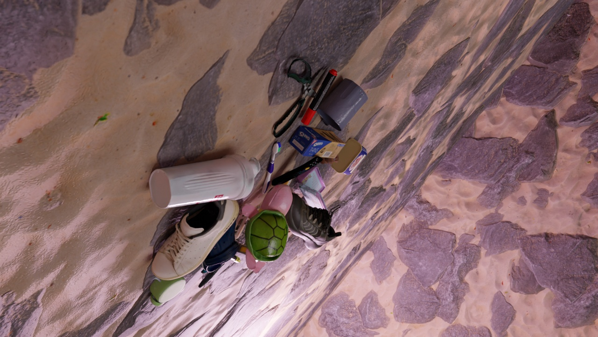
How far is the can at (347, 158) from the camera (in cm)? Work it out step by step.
Edges: (359, 143), (336, 171)
True size parallel to the image plane ≈ 12.1 cm
Size in pixels = √((359 - 336)² + (171 - 143)²) = 36 px
Focal length ≈ 430 px
Depth = focal length · true size / size in pixels = 430 · 12.1 / 36 = 144.5 cm
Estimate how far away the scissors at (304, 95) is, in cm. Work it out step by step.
Edges: (306, 60), (275, 137)
True size parallel to the image plane ≈ 18.1 cm
Size in pixels = √((306 - 275)² + (137 - 60)²) = 83 px
Depth = focal length · true size / size in pixels = 430 · 18.1 / 83 = 93.8 cm
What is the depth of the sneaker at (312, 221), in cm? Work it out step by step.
Edges: (289, 209), (340, 235)
True size parallel to the image plane ≈ 16.9 cm
Size in pixels = √((340 - 289)² + (235 - 209)²) = 57 px
Depth = focal length · true size / size in pixels = 430 · 16.9 / 57 = 127.5 cm
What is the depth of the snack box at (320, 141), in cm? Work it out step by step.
Edges: (290, 137), (343, 147)
True size parallel to the image plane ≈ 14.2 cm
Size in pixels = √((343 - 290)² + (147 - 137)²) = 54 px
Depth = focal length · true size / size in pixels = 430 · 14.2 / 54 = 113.1 cm
